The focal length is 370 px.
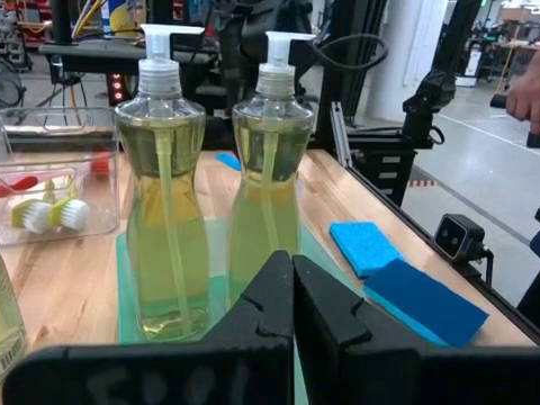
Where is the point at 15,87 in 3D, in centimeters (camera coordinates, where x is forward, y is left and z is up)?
(354.7, 254.3, 115.0)

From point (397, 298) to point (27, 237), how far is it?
41.8 centimetres

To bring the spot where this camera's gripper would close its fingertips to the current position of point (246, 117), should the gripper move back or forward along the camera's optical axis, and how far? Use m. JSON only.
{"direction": "forward", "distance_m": 0.150}

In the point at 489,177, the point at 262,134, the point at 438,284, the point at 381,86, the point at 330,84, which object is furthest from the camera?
the point at 381,86

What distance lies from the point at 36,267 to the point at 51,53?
878mm

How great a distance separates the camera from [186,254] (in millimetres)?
274

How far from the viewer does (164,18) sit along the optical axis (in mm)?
620

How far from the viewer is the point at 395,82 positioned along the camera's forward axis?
403.9 centimetres

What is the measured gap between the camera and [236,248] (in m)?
0.314

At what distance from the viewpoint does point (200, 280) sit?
29.1 centimetres

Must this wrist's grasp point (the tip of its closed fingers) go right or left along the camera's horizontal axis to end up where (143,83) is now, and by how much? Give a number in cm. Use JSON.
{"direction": "left", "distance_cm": 8.9}

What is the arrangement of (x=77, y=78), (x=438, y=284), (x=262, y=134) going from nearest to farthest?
(x=262, y=134)
(x=438, y=284)
(x=77, y=78)

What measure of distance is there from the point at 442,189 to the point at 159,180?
2605 millimetres

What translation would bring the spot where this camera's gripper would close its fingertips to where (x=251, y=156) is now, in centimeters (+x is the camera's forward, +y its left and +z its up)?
(16.3, 2.2, 5.4)

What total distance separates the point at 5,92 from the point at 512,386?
4.581m

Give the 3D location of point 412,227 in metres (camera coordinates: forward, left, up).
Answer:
(0.521, -0.202, -0.036)

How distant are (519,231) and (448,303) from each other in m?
2.167

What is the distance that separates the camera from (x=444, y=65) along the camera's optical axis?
746 mm

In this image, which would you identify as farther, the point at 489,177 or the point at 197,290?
the point at 489,177

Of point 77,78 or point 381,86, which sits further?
point 381,86

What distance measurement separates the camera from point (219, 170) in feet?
2.188

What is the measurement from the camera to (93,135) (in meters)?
0.681

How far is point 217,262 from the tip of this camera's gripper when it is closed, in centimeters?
32.9

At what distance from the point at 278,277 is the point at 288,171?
199mm

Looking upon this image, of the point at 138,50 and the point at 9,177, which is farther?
the point at 138,50

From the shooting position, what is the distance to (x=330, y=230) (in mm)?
497

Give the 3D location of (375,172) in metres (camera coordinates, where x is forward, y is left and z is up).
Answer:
(0.883, -0.252, 0.072)
